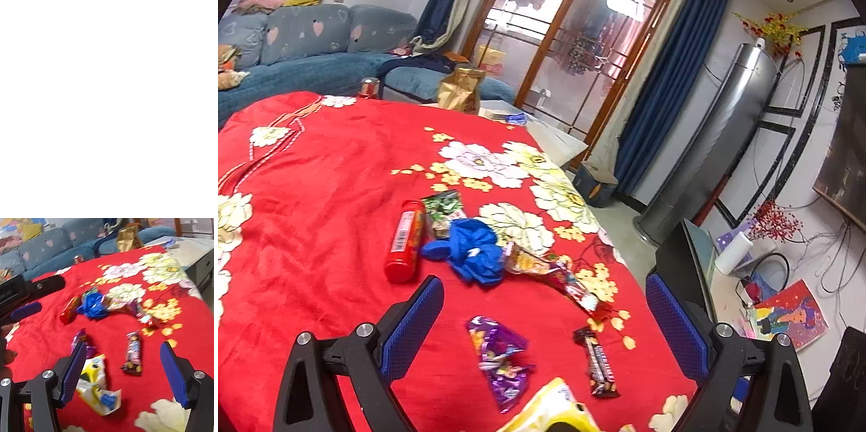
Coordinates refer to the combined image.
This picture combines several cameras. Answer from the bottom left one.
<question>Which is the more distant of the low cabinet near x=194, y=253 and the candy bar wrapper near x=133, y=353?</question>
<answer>The low cabinet</answer>
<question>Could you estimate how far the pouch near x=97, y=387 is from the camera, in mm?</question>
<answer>Approx. 183 mm</answer>
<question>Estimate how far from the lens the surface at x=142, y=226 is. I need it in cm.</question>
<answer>Approx. 209.3 cm</answer>
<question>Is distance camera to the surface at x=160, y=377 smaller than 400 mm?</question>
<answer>Yes</answer>
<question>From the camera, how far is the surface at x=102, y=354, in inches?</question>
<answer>Approx. 9.6 in</answer>
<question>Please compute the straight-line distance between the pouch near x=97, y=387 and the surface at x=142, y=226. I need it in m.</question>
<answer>Approx. 2.621 m</answer>
